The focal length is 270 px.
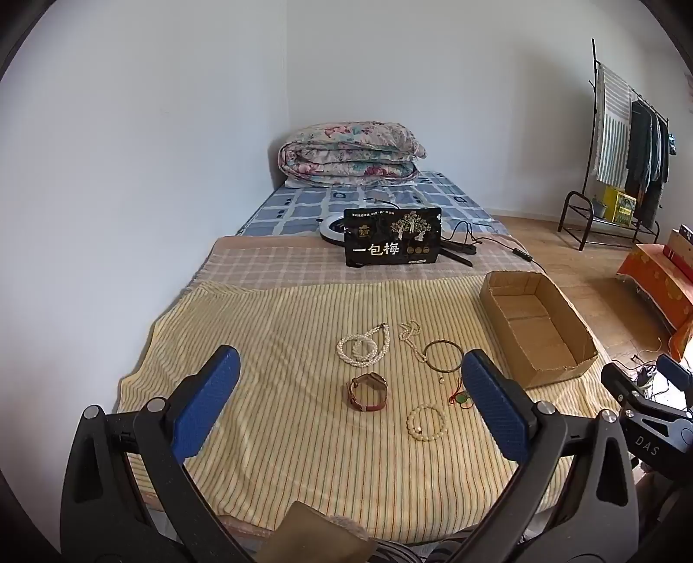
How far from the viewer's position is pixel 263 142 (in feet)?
3.640

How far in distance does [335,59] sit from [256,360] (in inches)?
68.55

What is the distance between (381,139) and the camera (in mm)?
1163

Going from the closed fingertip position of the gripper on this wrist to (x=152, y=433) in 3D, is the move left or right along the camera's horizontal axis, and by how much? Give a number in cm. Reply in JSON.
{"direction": "left", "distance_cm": 5.5}

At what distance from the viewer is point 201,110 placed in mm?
558

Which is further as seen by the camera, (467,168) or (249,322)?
(467,168)

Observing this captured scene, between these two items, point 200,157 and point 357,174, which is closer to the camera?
point 200,157

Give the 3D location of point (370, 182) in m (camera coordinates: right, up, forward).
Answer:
(0.113, 0.470, 1.308)

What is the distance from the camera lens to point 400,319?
496 mm

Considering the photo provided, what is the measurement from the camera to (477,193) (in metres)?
1.789

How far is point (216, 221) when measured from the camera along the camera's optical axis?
744mm

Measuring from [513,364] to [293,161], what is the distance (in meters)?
1.236

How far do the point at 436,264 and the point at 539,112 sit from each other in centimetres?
185.3

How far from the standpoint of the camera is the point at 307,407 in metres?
0.346

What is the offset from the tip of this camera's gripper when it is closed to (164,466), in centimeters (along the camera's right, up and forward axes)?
(-4.5, -1.2, -9.0)

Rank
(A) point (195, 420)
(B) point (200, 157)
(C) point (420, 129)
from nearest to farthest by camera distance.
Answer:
(A) point (195, 420) → (B) point (200, 157) → (C) point (420, 129)

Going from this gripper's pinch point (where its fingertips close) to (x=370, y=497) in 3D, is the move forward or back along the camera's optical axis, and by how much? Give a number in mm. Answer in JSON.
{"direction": "forward", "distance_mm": 103}

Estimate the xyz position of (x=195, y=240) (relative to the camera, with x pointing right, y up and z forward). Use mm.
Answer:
(-411, 90, 632)

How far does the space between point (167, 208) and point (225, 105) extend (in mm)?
448

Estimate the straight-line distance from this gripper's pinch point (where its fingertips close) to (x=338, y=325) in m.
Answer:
0.360

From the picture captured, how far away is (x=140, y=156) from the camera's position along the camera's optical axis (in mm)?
371

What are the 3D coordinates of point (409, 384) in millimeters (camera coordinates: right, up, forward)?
(93, -167, 373)

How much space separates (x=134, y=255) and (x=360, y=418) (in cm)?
49.6

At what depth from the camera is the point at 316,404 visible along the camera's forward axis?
35.1 cm

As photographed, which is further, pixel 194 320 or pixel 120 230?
pixel 194 320

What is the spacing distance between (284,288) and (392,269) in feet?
0.848

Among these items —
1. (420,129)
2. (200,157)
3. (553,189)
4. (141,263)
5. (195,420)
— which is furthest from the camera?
(553,189)
